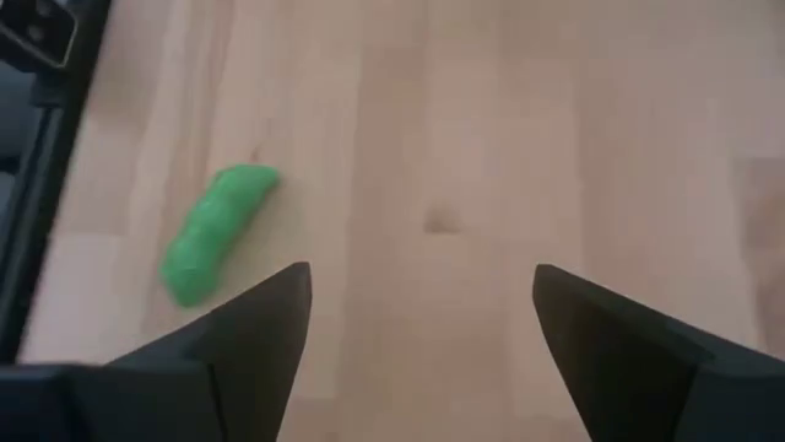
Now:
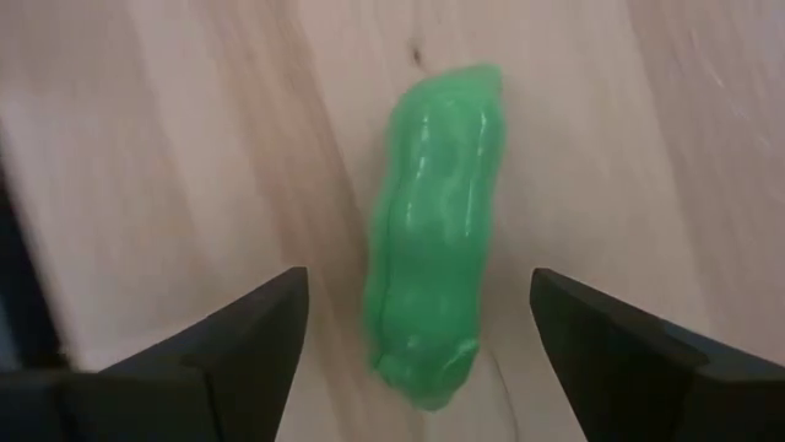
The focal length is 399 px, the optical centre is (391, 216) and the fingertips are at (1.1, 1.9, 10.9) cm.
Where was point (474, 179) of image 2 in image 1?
[231, 207]
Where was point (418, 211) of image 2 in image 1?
[202, 215]
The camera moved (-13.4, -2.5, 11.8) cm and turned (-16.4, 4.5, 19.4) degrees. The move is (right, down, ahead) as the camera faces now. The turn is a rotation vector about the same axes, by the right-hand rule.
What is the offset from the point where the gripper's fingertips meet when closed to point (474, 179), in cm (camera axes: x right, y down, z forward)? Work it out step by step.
In image 1: (231, 207)
Lens distortion: small
With the camera's turn undone = (231, 207) rotated by (16.4, -4.5, -19.4) degrees = (175, 153)
Disparity in x = 175 - 474 = -299 px
Pixels from centre = 175 - 391 = -216 px
Depth = (focal length * move right - pixels from centre * move ahead) / disparity = (399 * (-13.4) - (-216) * 11.8) / (-299) = (-5346.6 - (-2548.8)) / (-299) = -2797.8 / (-299) = 9.4 cm
Right of the camera = (x - centre x) * depth / focal length = (474 - 391) * 9.4 / 399 = 2.0 cm
Down from the camera = (y - centre y) * depth / focal length = (179 - 216) * 9.4 / 399 = -0.9 cm
Offset = (right, down, depth) - fingertips = (2.0, -0.9, 9.4) - (1.1, 1.9, 10.9) = (0.9, -2.8, -1.5) cm
Between the fingers? no
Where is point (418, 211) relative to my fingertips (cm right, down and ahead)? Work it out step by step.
In image 1: (202, 215)
Lens distortion: small
With the camera's turn undone = (202, 215) rotated by (16.4, -4.5, -19.4) degrees = (150, 171)
Disparity in x = 150 - 418 = -268 px
Pixels from centre = 150 - 391 = -241 px
Depth = (focal length * move right - pixels from centre * move ahead) / disparity = (399 * (-13.4) - (-241) * 11.8) / (-268) = (-5346.6 - (-2843.8)) / (-268) = -2502.8 / (-268) = 9.3 cm
Right of the camera = (x - centre x) * depth / focal length = (418 - 391) * 9.3 / 399 = 0.6 cm
Down from the camera = (y - centre y) * depth / focal length = (211 - 216) * 9.3 / 399 = -0.1 cm
Offset = (right, down, depth) - fingertips = (0.6, -0.1, 9.3) - (1.1, 1.9, 10.9) = (-0.5, -2.0, -1.6) cm
Between the fingers? no
